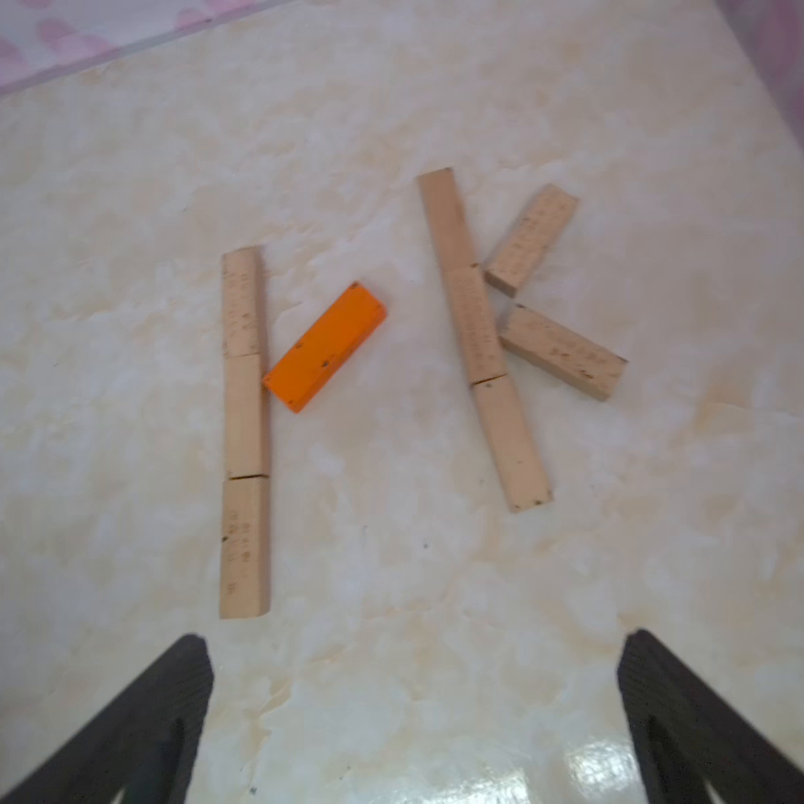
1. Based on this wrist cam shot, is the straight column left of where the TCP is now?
Yep.
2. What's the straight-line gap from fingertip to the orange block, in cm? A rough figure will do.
23 cm.
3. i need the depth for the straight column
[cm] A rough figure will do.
29 cm.
